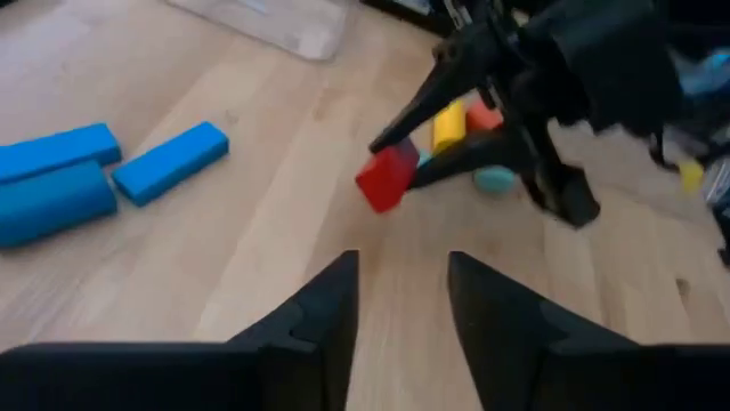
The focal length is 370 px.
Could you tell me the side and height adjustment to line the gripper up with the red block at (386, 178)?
Just 0.0 cm left and 0.1 cm up.
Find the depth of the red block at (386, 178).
The camera is 20.5 cm from the red block at (386, 178).
